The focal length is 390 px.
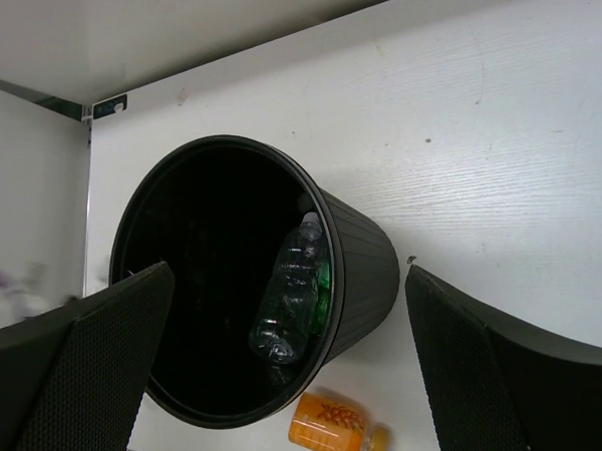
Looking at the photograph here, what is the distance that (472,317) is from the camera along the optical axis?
0.093m

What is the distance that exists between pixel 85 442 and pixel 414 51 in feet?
1.858

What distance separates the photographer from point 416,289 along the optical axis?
133mm

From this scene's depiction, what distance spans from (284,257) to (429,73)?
1.019 feet

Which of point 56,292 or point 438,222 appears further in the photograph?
point 56,292

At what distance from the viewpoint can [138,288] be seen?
121 mm

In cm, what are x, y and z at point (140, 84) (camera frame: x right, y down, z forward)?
(-32.9, -29.0, 80.7)

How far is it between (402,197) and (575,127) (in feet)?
0.680

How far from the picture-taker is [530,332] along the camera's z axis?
0.277ft

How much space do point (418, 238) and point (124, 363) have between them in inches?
17.50

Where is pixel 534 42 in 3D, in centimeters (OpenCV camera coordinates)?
(27.9, -21.9, 46.3)

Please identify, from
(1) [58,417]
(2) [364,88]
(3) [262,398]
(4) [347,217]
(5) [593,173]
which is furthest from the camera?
(2) [364,88]

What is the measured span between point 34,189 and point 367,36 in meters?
0.727

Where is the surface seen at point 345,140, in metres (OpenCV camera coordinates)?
(0.065, -0.123, 0.570)

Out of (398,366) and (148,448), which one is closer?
(398,366)

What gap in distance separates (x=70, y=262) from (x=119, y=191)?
8.82 inches

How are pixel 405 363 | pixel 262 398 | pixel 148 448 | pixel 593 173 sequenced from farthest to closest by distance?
pixel 148 448, pixel 405 363, pixel 593 173, pixel 262 398

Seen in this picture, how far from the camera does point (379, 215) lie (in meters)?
0.534

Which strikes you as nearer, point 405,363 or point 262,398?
point 262,398

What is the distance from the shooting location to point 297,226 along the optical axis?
1.745ft

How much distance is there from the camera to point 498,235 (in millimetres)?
462

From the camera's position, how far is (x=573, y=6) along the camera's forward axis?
0.448 m

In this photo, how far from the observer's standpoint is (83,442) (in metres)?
0.092
